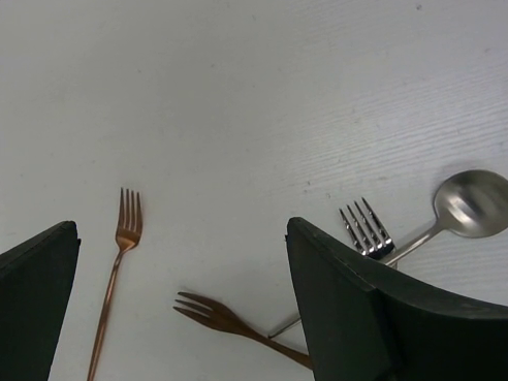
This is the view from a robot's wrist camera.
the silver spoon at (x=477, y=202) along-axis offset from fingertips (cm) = 8
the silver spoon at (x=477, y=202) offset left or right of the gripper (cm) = right: 20
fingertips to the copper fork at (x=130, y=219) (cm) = 25
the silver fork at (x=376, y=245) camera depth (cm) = 32
